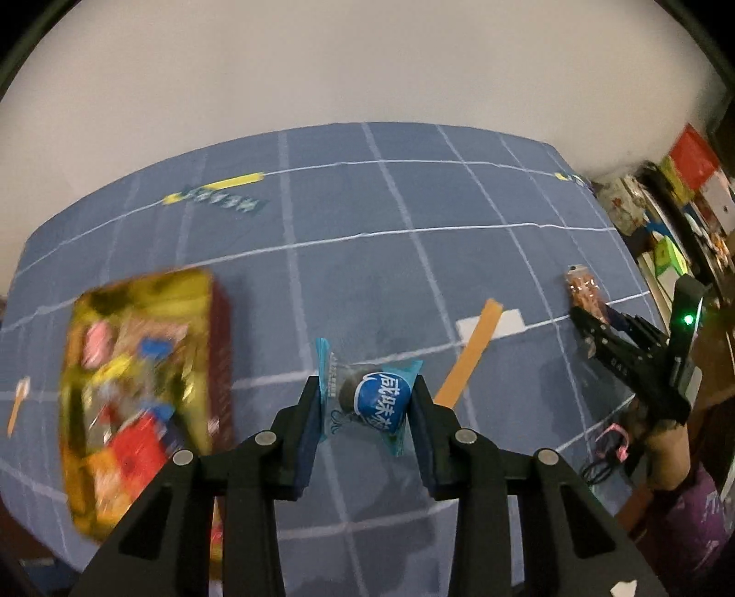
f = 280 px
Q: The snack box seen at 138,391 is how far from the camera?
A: 16.9 cm
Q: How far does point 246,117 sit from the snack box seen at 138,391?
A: 38.0 cm
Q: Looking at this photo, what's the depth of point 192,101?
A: 25.9 cm
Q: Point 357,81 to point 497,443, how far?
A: 46.8 cm
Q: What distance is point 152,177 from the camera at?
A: 30.3 cm
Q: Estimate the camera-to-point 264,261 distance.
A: 25.2 cm
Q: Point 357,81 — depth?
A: 30.6 cm
